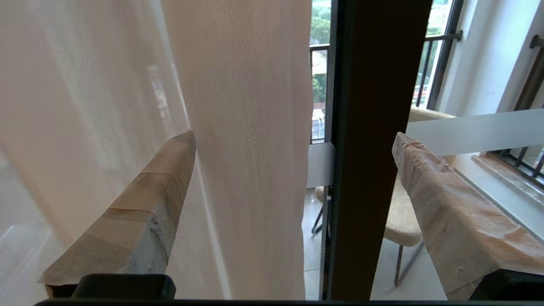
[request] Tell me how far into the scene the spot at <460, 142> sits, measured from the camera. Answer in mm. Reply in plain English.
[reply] The depth of the spot at <460, 142> is 447mm.
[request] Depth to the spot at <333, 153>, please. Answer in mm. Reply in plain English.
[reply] The z-distance from the camera to the spot at <333, 153> is 365mm.
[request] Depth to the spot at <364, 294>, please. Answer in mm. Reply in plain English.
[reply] The spot at <364, 294> sits 506mm from the camera.
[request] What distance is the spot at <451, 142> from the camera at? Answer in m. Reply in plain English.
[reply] The distance between the lens and the spot at <451, 142> is 0.445m.
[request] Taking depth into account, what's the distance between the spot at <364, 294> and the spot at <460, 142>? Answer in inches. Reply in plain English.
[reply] The segment joining the spot at <364, 294> and the spot at <460, 142> has a length of 12.1in.
